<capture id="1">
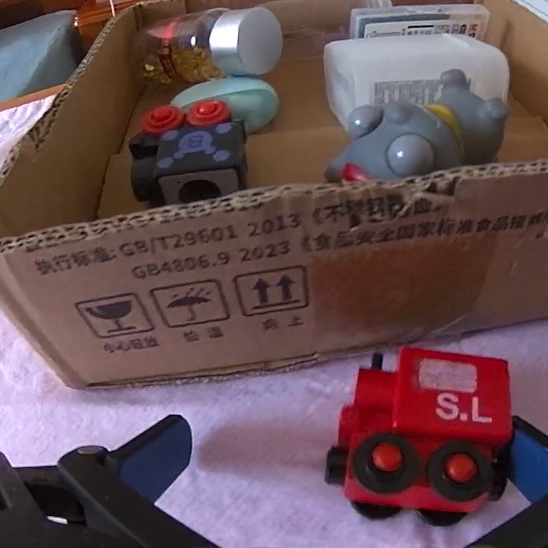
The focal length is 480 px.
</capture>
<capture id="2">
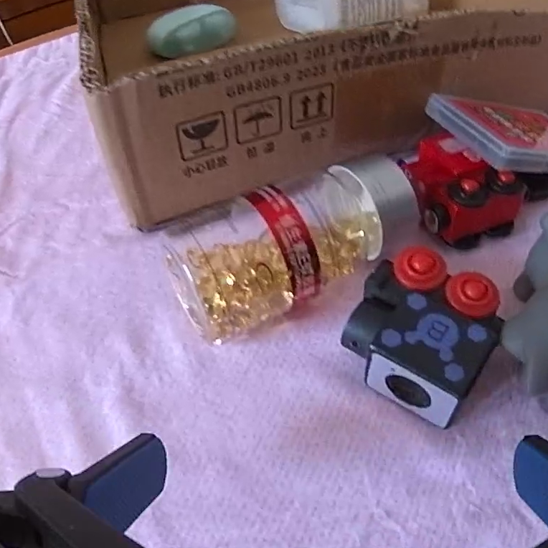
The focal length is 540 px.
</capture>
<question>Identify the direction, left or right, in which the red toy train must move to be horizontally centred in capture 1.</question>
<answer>Left.</answer>
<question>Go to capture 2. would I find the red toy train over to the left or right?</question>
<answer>Right.</answer>
